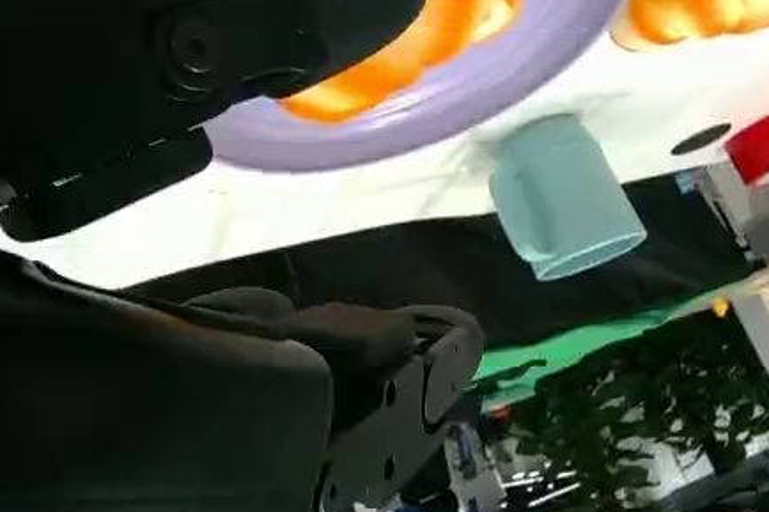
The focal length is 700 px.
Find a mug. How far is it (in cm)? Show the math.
Pixel: (566, 213)
Opposite edges: (504, 228), (610, 170)
Size in the image = √((610 - 504)² + (228 - 170)²) = 121 px
Actual size ≈ 8.3 cm
Depth = focal length · actual size / size in the image = 700 · 8.3 / 121 = 48.0 cm
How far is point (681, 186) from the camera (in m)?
1.02
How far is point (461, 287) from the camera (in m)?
0.95
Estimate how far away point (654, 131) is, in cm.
58.9
